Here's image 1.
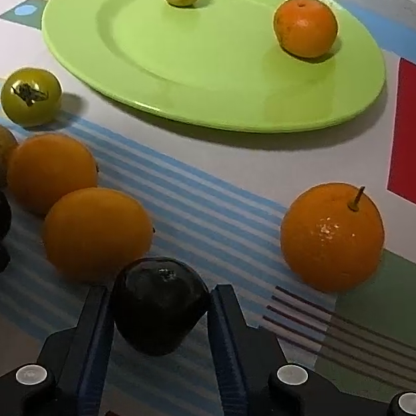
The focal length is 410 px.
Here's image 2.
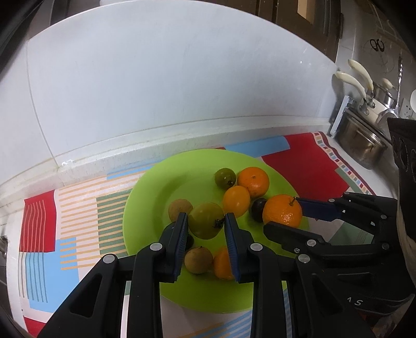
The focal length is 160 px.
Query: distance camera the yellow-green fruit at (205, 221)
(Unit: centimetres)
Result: around 10.4 centimeters
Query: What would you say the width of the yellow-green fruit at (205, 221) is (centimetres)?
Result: around 2.5 centimeters
